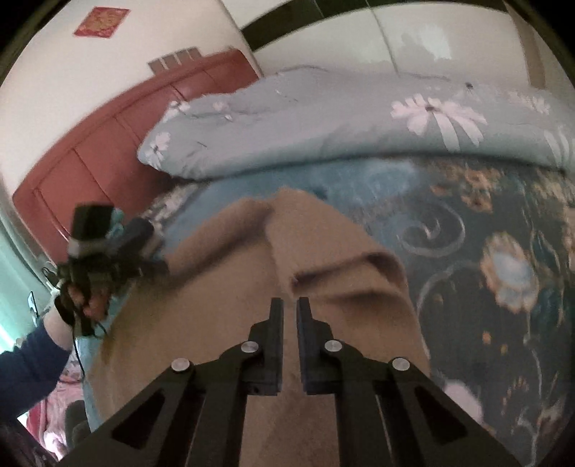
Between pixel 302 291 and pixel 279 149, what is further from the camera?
pixel 279 149

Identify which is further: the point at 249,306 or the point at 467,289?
the point at 249,306

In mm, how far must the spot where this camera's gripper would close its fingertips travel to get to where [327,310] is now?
43

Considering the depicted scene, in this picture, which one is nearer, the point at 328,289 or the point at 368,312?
the point at 368,312

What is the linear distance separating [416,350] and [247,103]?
104.3 cm

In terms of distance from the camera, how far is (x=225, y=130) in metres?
0.74

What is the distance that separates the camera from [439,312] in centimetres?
14.0

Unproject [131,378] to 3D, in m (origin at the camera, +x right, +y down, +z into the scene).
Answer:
(-0.207, 0.174, 0.200)

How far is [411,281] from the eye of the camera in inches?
6.79

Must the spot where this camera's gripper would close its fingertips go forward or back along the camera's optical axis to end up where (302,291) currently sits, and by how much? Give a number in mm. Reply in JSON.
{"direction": "forward", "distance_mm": 48}

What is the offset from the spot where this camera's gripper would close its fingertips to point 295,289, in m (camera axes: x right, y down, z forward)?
(0.007, -0.001, 0.051)

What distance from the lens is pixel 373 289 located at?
14.7 cm

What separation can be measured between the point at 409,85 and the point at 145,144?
106.6cm

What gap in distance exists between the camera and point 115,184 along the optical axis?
76.7cm

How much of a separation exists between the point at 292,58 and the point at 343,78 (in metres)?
0.48

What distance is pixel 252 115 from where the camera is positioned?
2.577 ft

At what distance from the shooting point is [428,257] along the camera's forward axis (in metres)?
0.18

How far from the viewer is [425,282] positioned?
0.541ft

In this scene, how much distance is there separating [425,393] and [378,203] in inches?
9.74

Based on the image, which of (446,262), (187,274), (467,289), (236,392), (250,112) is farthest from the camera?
(250,112)

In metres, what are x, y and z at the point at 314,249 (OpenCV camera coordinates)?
(0.024, 0.002, 0.186)

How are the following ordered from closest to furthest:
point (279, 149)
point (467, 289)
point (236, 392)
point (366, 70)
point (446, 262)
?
point (236, 392) → point (467, 289) → point (446, 262) → point (279, 149) → point (366, 70)

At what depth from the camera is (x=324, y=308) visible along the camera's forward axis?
0.527ft

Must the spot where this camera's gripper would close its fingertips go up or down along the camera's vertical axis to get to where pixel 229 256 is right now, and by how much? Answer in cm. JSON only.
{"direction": "up", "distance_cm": 2.5}

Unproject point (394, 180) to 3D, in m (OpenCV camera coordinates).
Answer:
(0.156, -0.097, 0.282)

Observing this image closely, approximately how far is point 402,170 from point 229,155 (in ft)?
1.54

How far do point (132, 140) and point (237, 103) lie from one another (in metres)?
0.55
